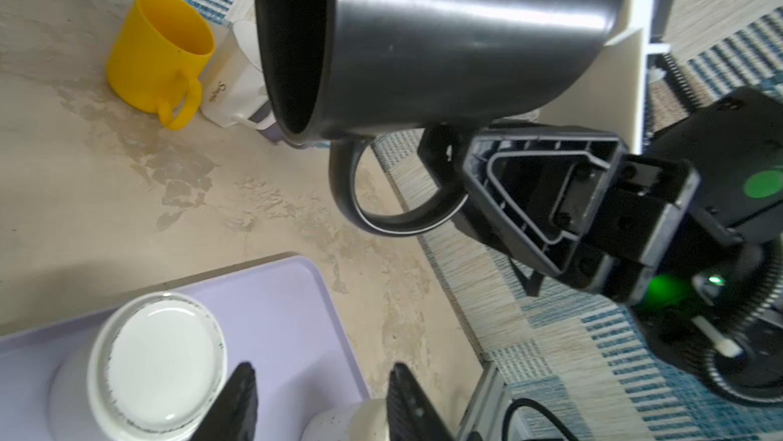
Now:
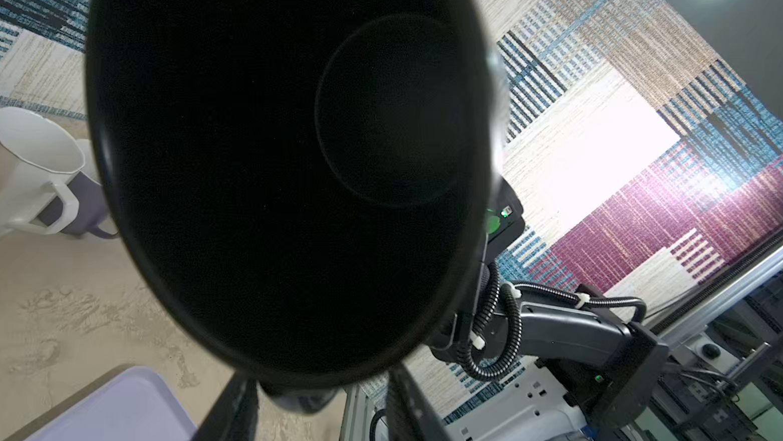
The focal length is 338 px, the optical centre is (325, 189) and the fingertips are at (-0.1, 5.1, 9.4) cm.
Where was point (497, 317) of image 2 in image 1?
[777, 331]
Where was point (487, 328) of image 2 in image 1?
[749, 336]
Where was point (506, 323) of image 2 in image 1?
out of view
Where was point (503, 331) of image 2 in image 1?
out of view
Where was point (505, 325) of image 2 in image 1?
out of view
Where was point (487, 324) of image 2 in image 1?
[748, 330]
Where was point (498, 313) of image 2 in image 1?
[781, 325]
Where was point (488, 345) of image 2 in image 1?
[751, 363]
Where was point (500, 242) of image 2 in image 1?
out of view
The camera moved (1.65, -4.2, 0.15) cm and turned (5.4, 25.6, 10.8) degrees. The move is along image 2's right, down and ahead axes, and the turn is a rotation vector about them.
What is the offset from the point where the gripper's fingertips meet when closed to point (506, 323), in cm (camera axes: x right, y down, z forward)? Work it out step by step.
In image 1: out of view, so can't triangulate
Estimated depth: about 29.6 cm
Right of the camera: about 15.9 cm
Down from the camera: about 11.0 cm
From the fingertips = (right, down, depth) - fingertips = (15.9, 11.0, 29.6) - (-0.1, 5.1, 9.4) = (16.0, 5.9, 20.2) cm
If I closed now, would that point be between the fingertips? no
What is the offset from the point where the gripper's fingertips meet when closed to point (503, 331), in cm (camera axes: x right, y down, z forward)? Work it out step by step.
In image 1: out of view, so can't triangulate
Estimated depth: about 29.6 cm
Right of the camera: about 15.7 cm
Down from the camera: about 11.7 cm
From the fingertips = (right, down, depth) - fingertips = (15.7, 11.7, 29.6) - (-0.1, 5.1, 9.4) = (15.8, 6.6, 20.2) cm
If I closed now, would that point be between the fingertips? no
